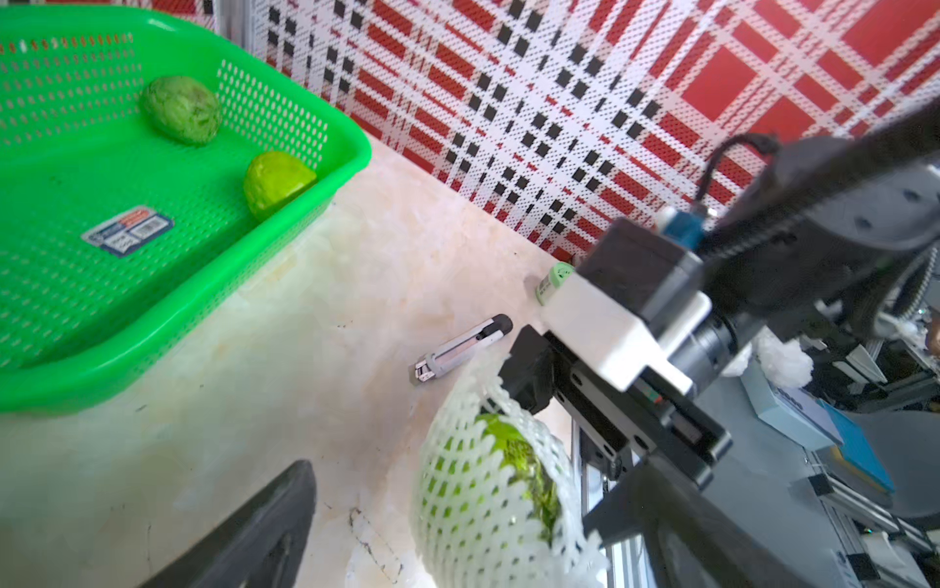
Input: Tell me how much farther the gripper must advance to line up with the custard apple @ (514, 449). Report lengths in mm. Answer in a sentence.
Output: Only counting the approach direction, the custard apple @ (514, 449) is forward of the fingertip plane by 31 millimetres.
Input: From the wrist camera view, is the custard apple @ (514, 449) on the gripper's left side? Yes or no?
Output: No
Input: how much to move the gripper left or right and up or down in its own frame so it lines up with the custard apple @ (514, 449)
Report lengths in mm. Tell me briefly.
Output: Go 16 millimetres to the right and 27 millimetres down.
